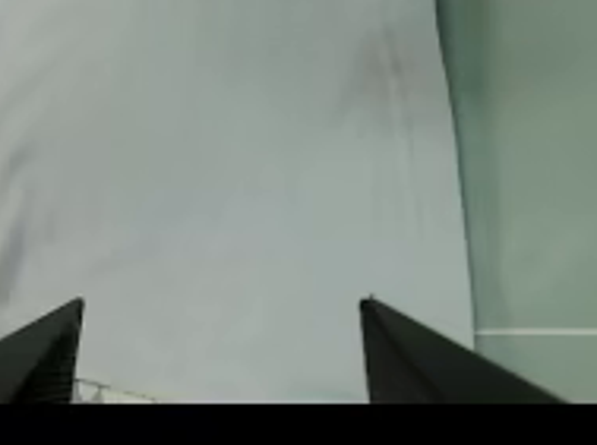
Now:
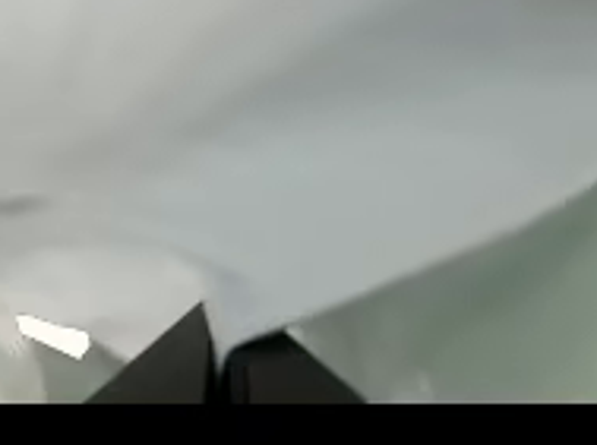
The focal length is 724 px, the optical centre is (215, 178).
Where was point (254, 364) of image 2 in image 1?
on the gripper
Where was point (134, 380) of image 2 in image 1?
on the gripper
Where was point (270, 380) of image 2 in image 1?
on the gripper
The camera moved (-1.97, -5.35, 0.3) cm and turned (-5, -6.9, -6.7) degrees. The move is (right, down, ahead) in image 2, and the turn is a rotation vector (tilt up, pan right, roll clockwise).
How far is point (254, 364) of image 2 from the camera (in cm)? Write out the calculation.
In image 1: it moves with the camera, so can't triangulate
Estimated depth ≈ 15.1 cm
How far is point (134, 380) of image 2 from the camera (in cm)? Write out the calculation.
In image 1: it moves with the camera, so can't triangulate
Estimated depth ≈ 14.0 cm
